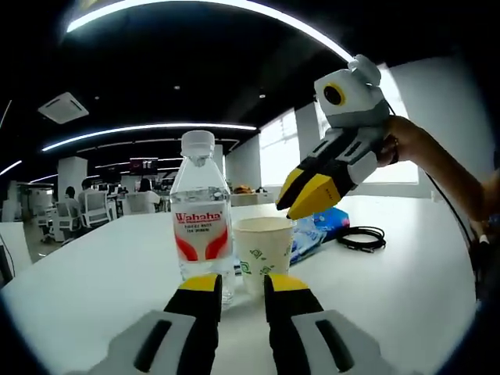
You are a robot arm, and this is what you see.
Along the camera's viewing axis, the paper cup is 15.4 centimeters out.
The real width of the paper cup is roughly 5.5 centimeters.
